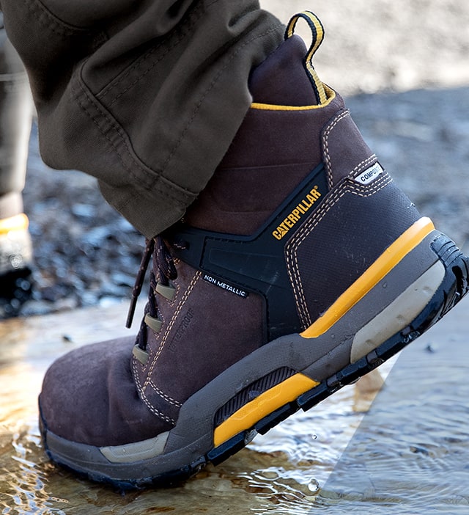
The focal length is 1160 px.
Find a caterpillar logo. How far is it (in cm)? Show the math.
Pixel: (297, 213)
Opposite edges: (275, 238), (318, 191)
Size in the image = √((318 − 275)² + (238 − 191)²) = 64 px
True size ≈ 4.3 cm
Depth = focal length × true size ÷ size in the image = 1160 × 4.3 ÷ 64 = 77.9 cm
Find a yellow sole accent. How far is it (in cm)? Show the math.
Pixel: (371, 276)
Opposite edges: (303, 337), (429, 219)
Size in the image = √((429 − 303)² + (337 − 219)²) = 173 px
True size ≈ 11.5 cm
Depth = focal length × true size ÷ size in the image = 1160 × 11.5 ÷ 173 = 77.1 cm
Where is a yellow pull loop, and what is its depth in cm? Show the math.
Pixel: (311, 50)
Opposite edges: (303, 11), (321, 104)
Size in the image = √((321 − 303)² + (104 − 11)²) = 95 px
True size ≈ 6.4 cm
Depth = focal length × true size ÷ size in the image = 1160 × 6.4 ÷ 95 = 78.1 cm
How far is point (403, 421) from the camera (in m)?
0.878
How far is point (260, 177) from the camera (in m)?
0.773
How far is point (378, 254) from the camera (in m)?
0.770
